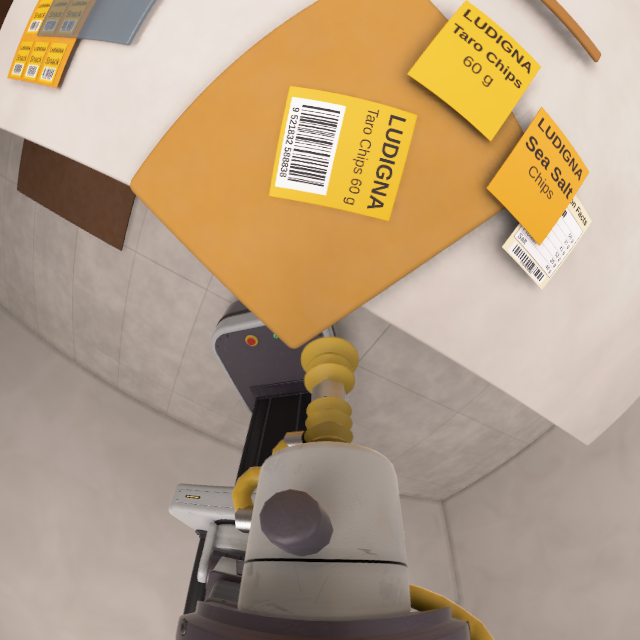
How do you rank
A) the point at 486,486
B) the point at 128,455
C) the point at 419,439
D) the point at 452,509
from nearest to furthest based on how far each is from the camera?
1. the point at 128,455
2. the point at 419,439
3. the point at 486,486
4. the point at 452,509

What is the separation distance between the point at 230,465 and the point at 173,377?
0.726 m

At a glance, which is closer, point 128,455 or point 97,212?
point 97,212

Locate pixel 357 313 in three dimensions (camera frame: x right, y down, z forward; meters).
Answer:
(0.165, -0.029, 1.270)

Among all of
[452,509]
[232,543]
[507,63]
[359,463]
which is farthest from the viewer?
[452,509]

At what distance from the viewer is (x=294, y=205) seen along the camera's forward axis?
0.310m

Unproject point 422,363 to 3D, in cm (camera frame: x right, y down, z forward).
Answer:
(52.4, 22.3, 141.3)

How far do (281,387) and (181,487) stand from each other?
611 mm

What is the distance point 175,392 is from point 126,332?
1.584 feet

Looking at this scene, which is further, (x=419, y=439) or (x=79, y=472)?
(x=419, y=439)

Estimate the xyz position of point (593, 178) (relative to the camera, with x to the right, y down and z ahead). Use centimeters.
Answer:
(42.3, -21.9, 26.7)

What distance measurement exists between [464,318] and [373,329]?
0.903 m

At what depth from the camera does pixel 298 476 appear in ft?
0.195

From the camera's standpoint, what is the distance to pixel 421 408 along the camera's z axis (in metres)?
1.600

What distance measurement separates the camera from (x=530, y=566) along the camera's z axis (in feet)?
3.949

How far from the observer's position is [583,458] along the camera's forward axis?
53.62 inches

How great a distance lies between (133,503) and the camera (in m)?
1.176

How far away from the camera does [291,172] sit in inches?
11.34

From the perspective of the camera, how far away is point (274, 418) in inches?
42.74

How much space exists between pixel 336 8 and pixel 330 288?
13.62 inches

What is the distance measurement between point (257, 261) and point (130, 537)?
169.8 centimetres

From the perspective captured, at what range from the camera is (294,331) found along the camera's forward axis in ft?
1.317

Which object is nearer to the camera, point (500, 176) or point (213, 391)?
point (500, 176)
